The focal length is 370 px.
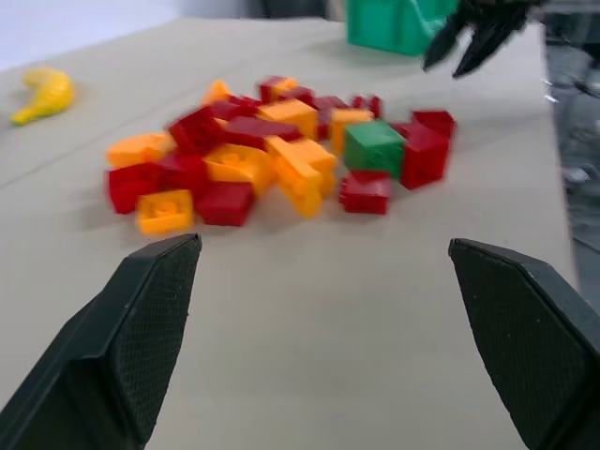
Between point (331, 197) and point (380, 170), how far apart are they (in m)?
0.039

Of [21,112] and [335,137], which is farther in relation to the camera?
[21,112]

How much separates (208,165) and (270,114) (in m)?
0.079

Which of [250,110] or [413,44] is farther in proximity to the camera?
[413,44]

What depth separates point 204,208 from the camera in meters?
0.234

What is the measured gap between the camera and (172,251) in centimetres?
8.2

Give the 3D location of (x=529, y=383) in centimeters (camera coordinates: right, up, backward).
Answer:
(4.2, -2.9, -6.7)

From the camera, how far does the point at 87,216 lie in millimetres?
268

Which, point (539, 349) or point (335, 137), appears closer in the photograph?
point (539, 349)

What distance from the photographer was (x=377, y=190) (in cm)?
23.7

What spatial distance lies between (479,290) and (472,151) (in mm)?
248

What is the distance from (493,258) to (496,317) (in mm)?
13

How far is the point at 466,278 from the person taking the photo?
94mm

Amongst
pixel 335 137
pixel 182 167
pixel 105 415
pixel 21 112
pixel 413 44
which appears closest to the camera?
pixel 105 415

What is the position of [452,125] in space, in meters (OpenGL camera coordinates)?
(0.119, 0.079, -0.289)

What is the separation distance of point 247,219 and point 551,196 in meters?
0.206

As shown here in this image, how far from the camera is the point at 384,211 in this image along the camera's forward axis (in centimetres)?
24.1

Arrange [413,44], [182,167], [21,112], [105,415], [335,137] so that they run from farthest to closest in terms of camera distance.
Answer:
1. [413,44]
2. [21,112]
3. [335,137]
4. [182,167]
5. [105,415]

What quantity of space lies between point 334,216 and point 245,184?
0.063 meters

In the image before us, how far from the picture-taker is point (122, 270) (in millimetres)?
72

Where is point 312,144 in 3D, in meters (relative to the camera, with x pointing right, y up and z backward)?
(0.009, 0.056, -0.259)

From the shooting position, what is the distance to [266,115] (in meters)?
0.306

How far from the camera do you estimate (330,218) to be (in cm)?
24.4
